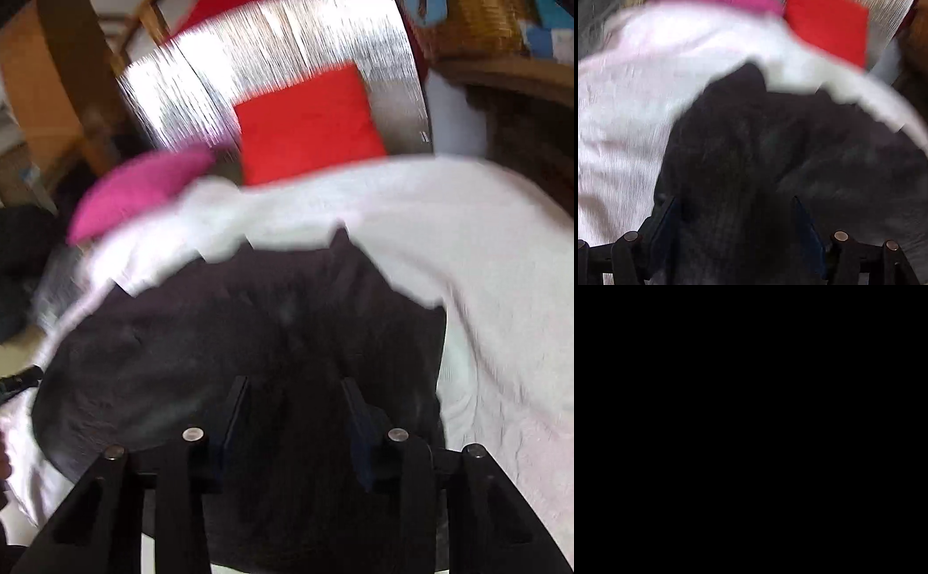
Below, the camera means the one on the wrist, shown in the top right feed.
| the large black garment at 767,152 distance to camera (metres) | 0.158 |
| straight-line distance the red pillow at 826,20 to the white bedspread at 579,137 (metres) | 0.808 |
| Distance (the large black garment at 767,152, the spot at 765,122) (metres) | 0.035 |
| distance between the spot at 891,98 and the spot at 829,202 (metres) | 0.629 |
